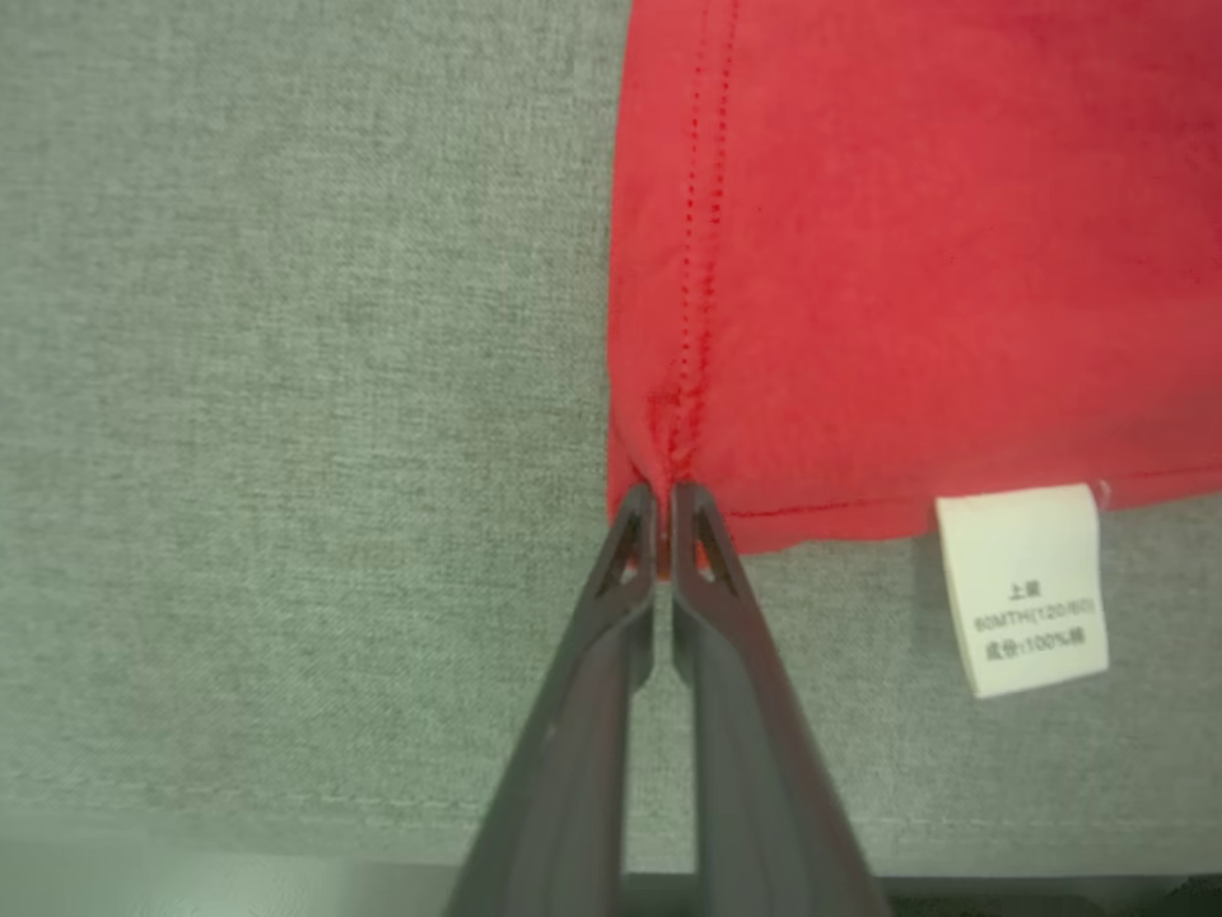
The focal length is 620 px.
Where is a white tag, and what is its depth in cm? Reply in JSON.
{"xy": [1020, 536], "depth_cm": 10.0}
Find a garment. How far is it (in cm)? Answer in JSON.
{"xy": [1043, 243], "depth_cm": 10.9}
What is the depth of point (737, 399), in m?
0.108
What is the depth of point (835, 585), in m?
0.109
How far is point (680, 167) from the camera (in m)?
0.107
